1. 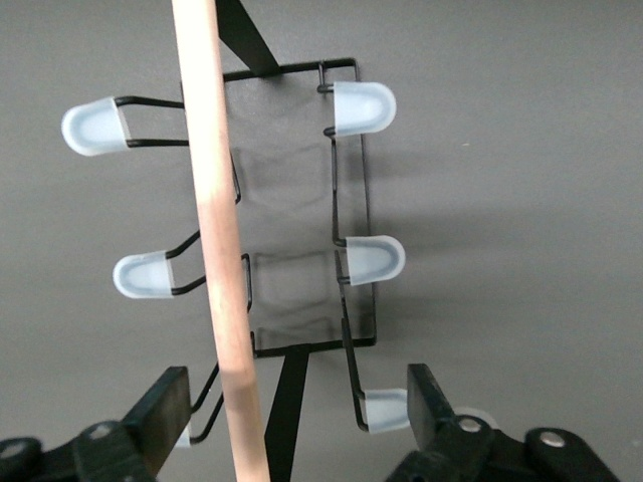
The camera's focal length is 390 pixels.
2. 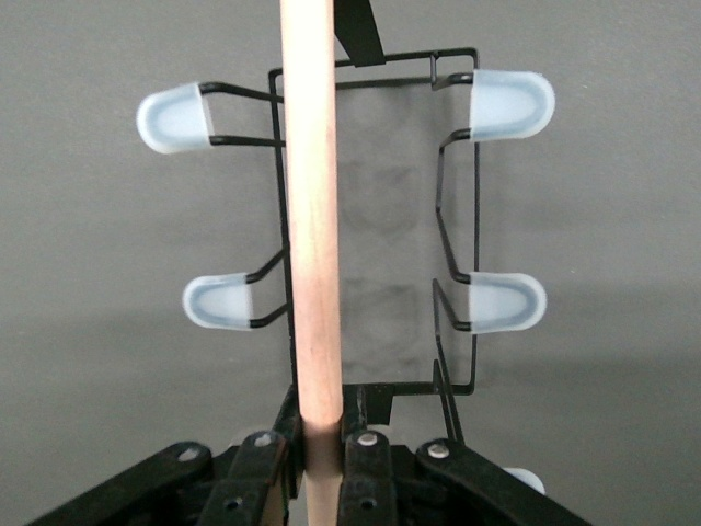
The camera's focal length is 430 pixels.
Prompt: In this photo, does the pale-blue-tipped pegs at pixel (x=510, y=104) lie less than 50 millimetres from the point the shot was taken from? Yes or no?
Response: no

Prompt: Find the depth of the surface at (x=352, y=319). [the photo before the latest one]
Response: Roughly 334 millimetres.

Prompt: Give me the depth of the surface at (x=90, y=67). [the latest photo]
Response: The depth is 307 millimetres.

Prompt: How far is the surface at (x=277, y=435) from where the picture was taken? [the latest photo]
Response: Roughly 122 millimetres from the viewpoint.

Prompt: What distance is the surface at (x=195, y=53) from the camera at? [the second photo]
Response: Depth: 300 millimetres.

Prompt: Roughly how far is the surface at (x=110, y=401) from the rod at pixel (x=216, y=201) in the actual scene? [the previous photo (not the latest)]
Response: The distance is about 315 millimetres.

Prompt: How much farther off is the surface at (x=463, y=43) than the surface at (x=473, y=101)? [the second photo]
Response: Estimated 153 millimetres.

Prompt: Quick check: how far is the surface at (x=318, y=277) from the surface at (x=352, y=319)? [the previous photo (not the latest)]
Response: Around 47 millimetres.

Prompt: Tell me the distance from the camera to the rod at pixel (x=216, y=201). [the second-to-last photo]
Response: 135 millimetres.

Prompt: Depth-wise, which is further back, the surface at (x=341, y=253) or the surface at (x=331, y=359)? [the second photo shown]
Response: I think the surface at (x=341, y=253).

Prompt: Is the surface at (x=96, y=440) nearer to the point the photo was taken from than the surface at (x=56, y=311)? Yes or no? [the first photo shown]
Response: yes

